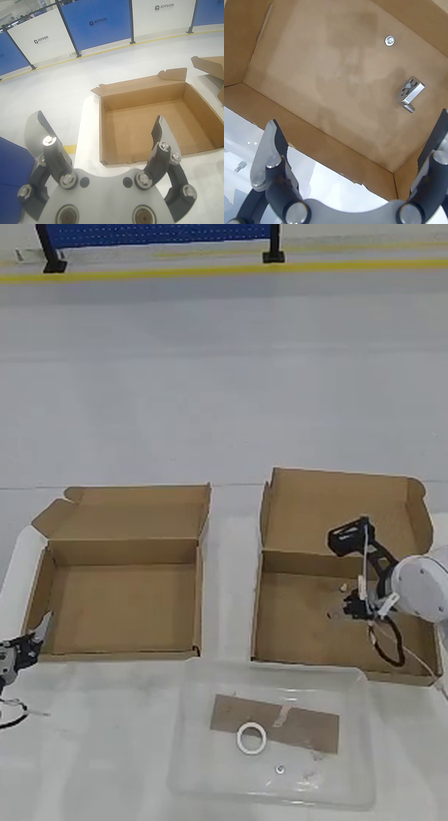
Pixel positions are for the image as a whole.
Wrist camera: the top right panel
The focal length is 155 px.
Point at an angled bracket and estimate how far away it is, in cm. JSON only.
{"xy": [411, 94], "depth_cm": 20.5}
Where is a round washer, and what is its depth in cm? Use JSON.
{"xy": [389, 41], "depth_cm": 20.4}
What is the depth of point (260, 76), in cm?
23.4
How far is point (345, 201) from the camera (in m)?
0.315
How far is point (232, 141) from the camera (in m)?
0.286
